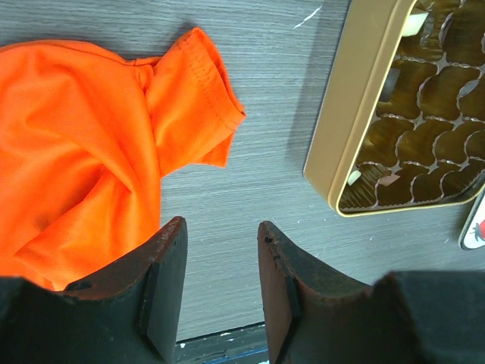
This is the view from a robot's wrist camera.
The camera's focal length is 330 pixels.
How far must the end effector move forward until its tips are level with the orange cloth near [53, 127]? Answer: ~0.075 m
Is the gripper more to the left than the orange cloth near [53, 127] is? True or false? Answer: False
